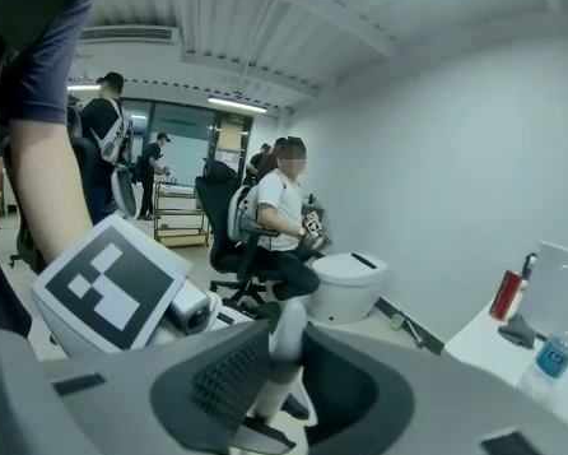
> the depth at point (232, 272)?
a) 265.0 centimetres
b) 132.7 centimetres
b)
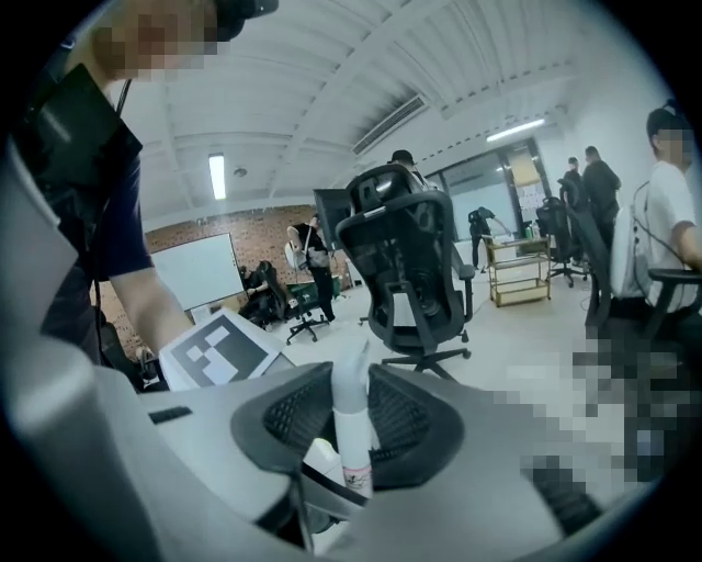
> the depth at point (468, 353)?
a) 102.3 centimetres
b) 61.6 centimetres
a)
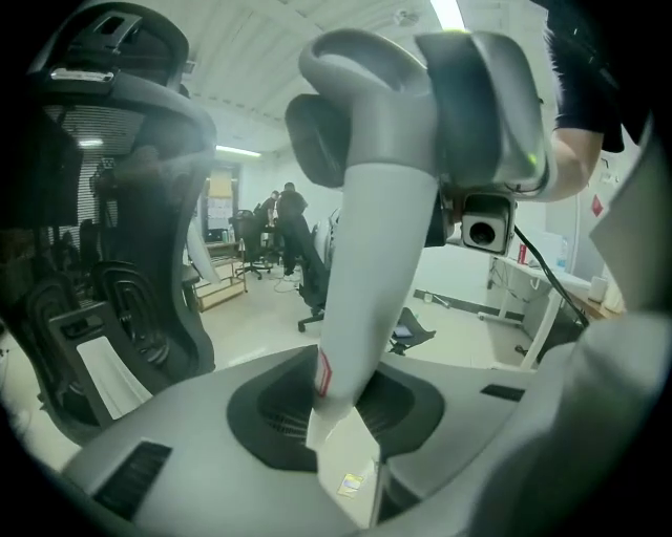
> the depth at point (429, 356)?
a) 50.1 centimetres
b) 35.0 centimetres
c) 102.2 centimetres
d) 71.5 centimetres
c)
